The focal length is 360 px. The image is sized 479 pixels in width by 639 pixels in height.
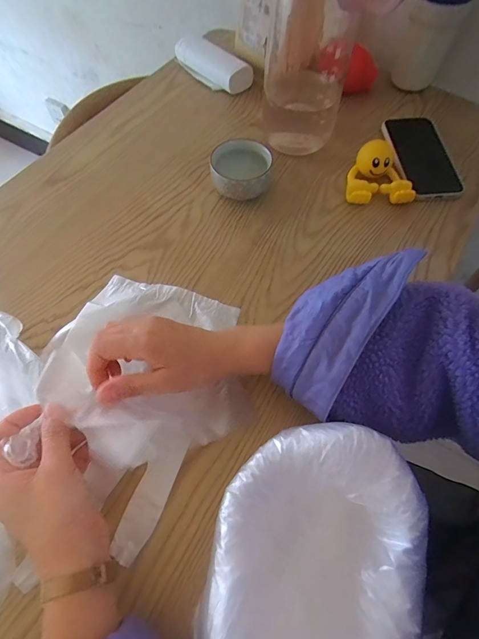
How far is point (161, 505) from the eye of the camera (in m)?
0.323

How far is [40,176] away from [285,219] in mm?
361

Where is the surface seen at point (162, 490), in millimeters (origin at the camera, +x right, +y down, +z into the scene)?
(-70, 156, 329)

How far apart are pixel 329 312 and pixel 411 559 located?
17.7cm

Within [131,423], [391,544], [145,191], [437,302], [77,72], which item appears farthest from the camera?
[77,72]

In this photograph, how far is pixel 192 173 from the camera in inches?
20.75

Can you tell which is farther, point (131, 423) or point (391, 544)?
point (131, 423)

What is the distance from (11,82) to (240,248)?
1373 millimetres

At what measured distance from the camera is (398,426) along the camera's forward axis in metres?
0.315

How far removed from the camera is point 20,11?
101.4 centimetres

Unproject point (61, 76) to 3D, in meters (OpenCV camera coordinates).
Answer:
(-0.552, -0.754, 1.122)

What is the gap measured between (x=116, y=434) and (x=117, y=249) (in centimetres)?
26.6

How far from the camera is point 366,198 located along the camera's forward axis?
0.482 m

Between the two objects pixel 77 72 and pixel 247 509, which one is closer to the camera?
pixel 247 509

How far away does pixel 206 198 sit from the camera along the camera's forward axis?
1.640 feet

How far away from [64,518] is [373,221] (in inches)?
18.18

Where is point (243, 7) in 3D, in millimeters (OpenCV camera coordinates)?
(7, -489, 565)

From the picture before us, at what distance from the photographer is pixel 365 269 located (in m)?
0.328

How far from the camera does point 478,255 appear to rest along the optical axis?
891 mm

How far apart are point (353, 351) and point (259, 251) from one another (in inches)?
8.52

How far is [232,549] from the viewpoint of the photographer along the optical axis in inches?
9.02

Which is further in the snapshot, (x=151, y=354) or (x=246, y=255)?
(x=246, y=255)

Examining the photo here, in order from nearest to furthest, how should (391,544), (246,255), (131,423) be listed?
(391,544)
(131,423)
(246,255)
